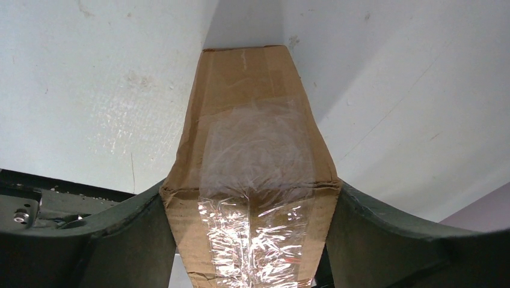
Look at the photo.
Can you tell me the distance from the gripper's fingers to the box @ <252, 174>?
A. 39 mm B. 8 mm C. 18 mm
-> A
